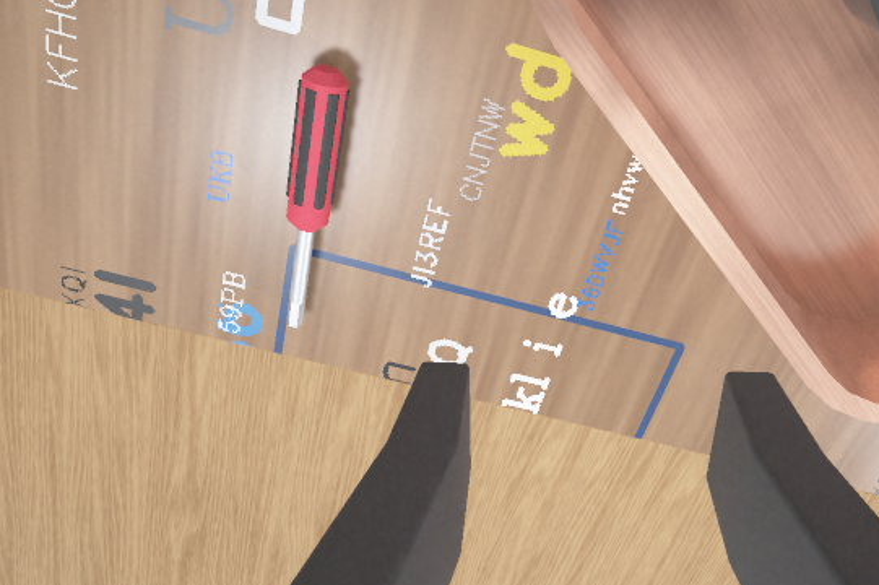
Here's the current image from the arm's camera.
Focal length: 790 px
The forward offset of the screwdriver from the gripper's fingertips along the gripper's pointing direction is 130 mm.
The range from the camera to the bin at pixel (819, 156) is 240 mm.
In this image, the bin sits on the gripper's right.
The gap from the gripper tips to the spot at pixel (686, 203) is around 98 mm.
Relative to the jaws, the side-to-side position of the screwdriver is 75 mm to the left.
To be in line with the spot at pixel (241, 307), the fingertips should slide 111 mm to the left.
